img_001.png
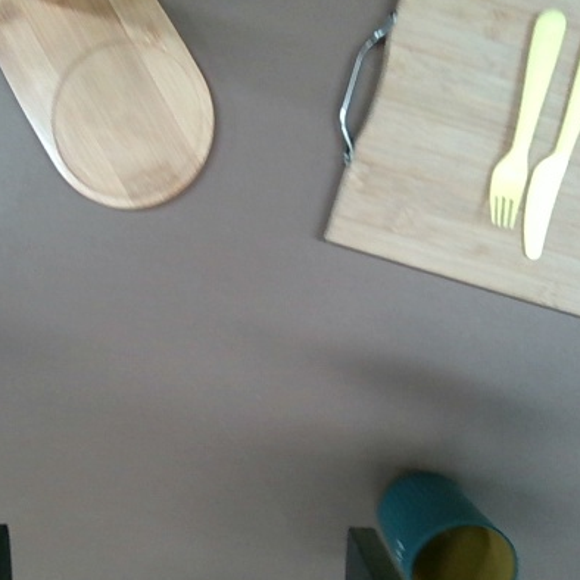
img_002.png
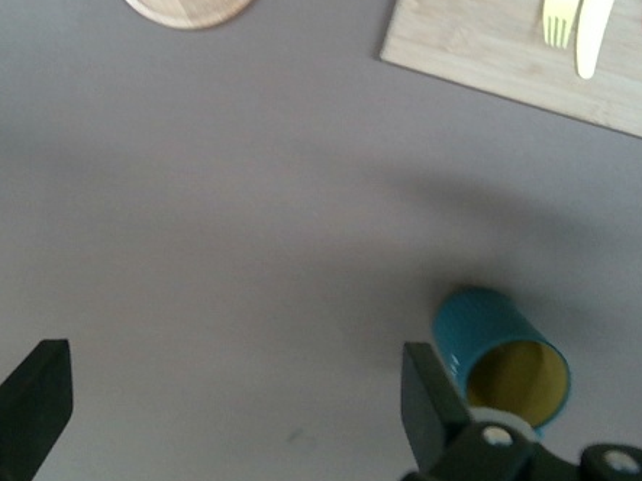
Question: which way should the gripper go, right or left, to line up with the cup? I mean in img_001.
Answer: Right.

